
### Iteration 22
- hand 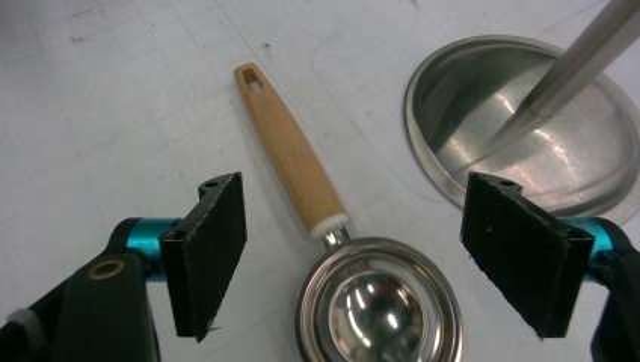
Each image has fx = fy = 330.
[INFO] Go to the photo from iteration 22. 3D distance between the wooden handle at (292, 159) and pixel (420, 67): 0.114 metres

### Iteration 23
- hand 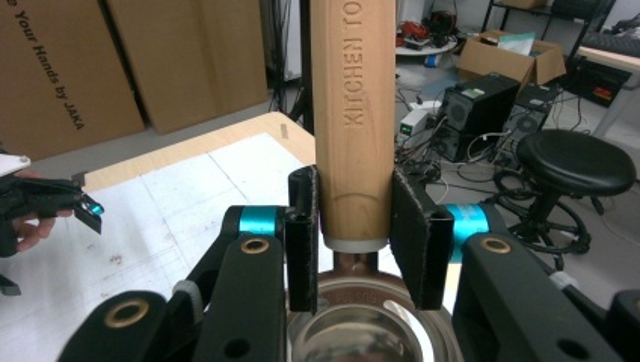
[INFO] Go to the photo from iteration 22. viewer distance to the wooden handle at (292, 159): 0.171 metres
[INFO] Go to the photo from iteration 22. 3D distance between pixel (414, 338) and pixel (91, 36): 0.286 metres
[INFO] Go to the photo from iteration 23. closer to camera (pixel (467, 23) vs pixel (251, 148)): pixel (251, 148)
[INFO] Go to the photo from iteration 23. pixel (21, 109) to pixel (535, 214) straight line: 2.209 metres
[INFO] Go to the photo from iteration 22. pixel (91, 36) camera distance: 0.236 metres
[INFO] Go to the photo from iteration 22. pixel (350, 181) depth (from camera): 0.185 metres
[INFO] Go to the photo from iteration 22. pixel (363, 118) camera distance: 0.204 metres
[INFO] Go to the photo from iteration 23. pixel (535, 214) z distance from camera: 1.169 metres
